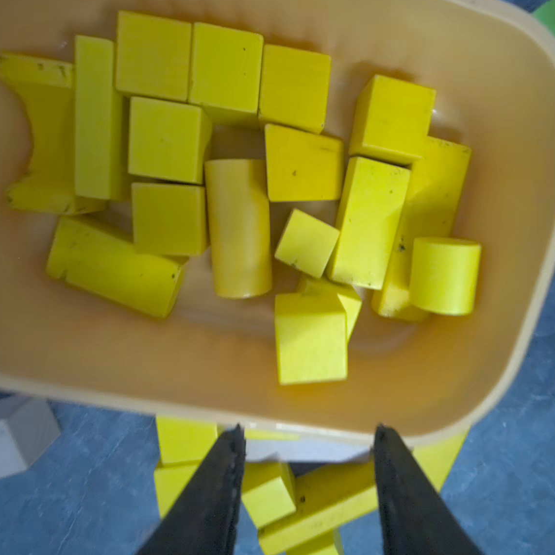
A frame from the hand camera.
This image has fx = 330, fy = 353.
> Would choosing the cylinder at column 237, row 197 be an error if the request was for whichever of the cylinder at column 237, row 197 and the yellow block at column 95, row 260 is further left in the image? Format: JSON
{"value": "yes"}
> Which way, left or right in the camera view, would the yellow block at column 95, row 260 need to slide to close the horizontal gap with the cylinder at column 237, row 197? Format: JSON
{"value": "right"}
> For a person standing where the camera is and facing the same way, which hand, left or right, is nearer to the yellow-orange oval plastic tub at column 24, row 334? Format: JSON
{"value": "left"}
